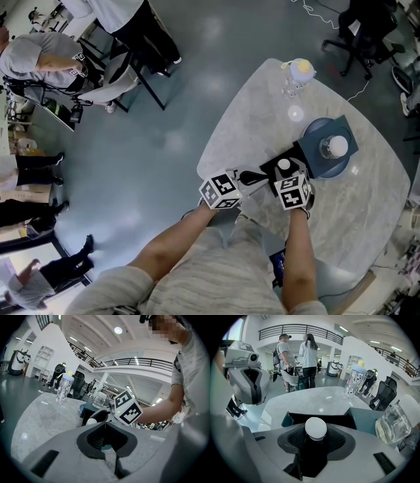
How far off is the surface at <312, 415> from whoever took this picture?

~0.125 m

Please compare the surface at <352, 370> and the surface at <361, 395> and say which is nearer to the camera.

The surface at <352, 370>

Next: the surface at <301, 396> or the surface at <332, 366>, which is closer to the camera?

The surface at <301, 396>

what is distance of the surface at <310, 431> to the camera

~0.086 m

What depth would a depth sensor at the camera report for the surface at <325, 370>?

~3.506 m

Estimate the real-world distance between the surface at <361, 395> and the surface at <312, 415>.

~2.877 m

